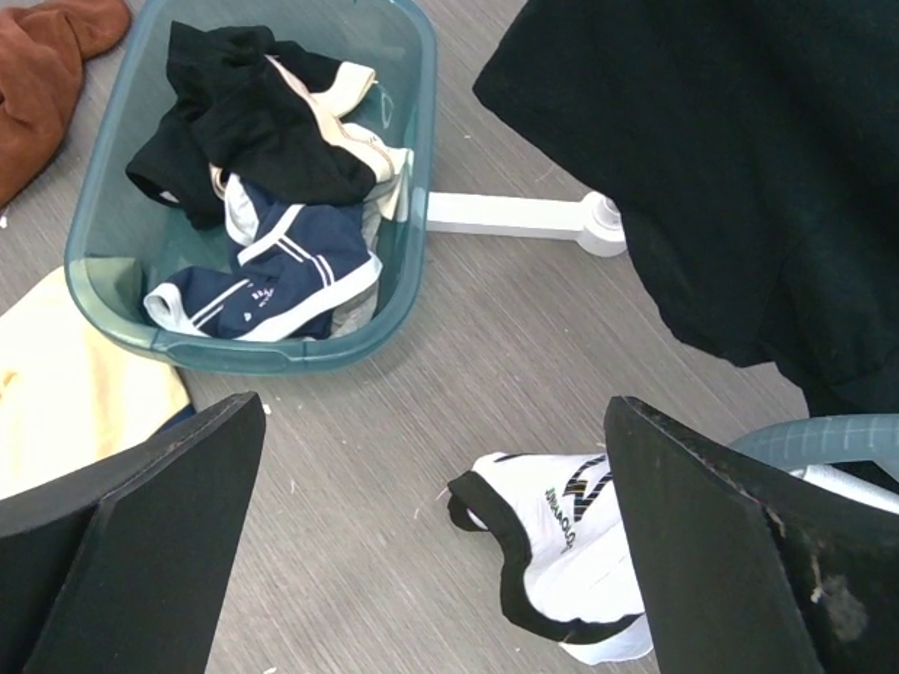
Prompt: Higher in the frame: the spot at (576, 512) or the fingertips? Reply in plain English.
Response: In the frame, the fingertips appear higher than the spot at (576, 512).

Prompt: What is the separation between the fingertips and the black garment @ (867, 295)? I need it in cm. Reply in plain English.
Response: roughly 15.8 centimeters

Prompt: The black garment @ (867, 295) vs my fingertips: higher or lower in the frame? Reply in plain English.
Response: In the frame, the black garment @ (867, 295) appears higher than the fingertips.

